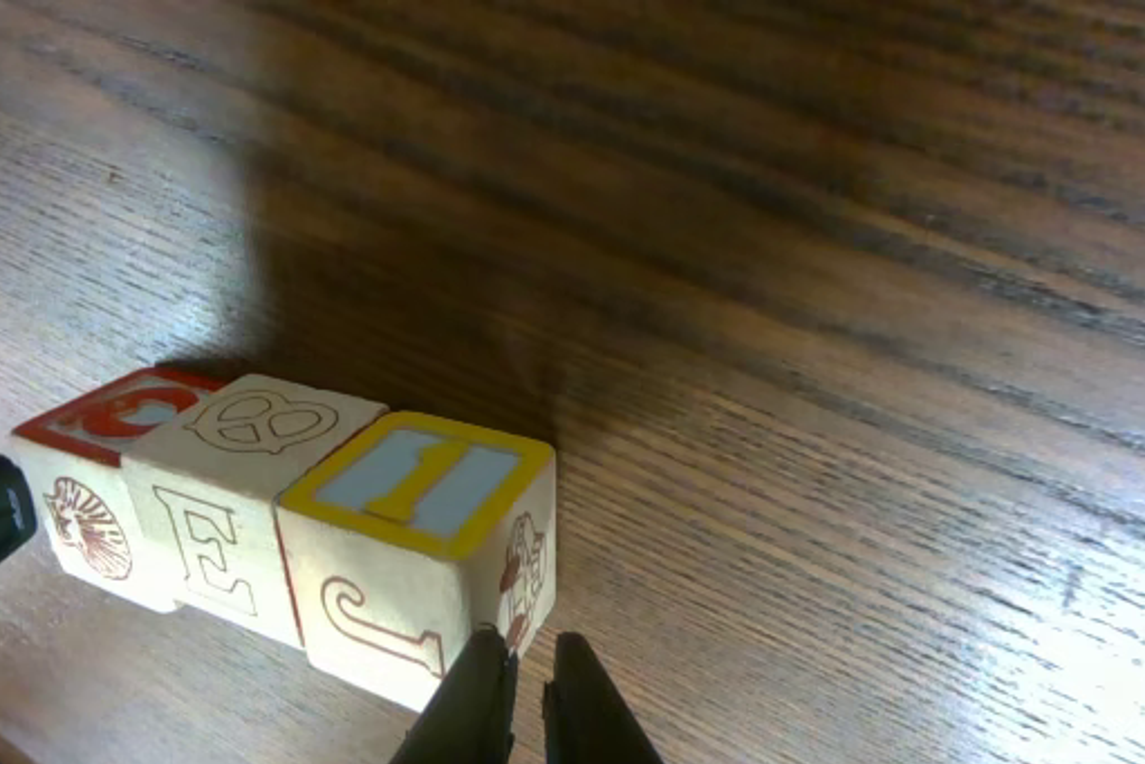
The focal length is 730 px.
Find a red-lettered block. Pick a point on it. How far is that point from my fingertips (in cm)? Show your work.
Where the fingertips would meet: pixel (523, 667), depth ≈ 9.5 cm
Red-lettered block: pixel (70, 444), depth ≈ 11.9 cm
Ahead = object depth − fingertip depth = 11.9 − 9.5 = 2.4 cm
Right of the fingertips ≈ -7.4 cm
Down from the fingertips ≈ -2.8 cm
Distance = √(ahead² + right² + down²) = √(2.4² + (-7.4)² + (-2.8)²) = 8.3 cm
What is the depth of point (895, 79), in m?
0.07
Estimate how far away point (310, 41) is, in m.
0.10
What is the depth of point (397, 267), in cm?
11.0
